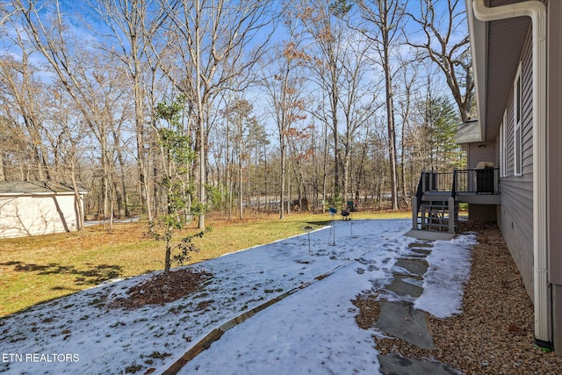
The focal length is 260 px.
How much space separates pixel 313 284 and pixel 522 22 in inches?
181

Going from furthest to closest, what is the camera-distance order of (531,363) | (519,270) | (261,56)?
1. (261,56)
2. (519,270)
3. (531,363)

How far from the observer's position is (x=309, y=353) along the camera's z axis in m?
2.44

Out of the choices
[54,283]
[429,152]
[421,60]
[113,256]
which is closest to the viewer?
[54,283]

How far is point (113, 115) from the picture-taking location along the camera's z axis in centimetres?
1265

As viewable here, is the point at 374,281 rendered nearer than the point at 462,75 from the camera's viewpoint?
Yes

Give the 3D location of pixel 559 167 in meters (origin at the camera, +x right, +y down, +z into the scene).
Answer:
(2.47, -0.18, 2.26)

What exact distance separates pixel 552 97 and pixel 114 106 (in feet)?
49.2

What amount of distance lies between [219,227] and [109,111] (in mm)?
7424

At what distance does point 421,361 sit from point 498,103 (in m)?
6.75

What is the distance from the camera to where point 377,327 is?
9.47ft

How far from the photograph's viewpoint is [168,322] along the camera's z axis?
3.37 meters

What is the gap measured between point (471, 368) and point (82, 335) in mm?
4222

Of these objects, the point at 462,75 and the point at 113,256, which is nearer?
the point at 113,256

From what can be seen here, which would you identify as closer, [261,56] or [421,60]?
[261,56]

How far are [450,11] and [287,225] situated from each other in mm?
14362

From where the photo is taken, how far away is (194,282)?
15.8 feet

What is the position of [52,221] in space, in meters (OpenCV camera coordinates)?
(-10.82, 1.62, 12.06)

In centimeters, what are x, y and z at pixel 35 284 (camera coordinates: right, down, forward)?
(-499, 198, 519)

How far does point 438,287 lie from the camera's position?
12.9 feet

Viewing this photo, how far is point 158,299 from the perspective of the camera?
13.7 ft

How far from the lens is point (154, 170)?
2212cm

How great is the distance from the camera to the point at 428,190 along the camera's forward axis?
8859 millimetres
